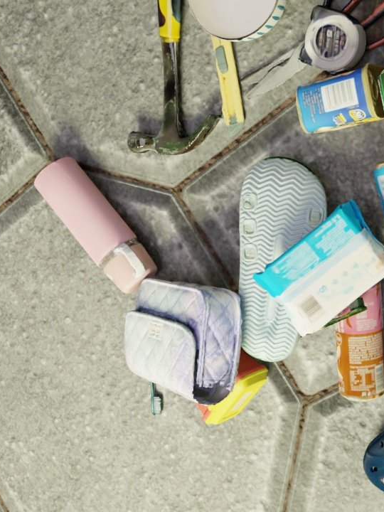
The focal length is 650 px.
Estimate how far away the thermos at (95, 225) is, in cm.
87.8
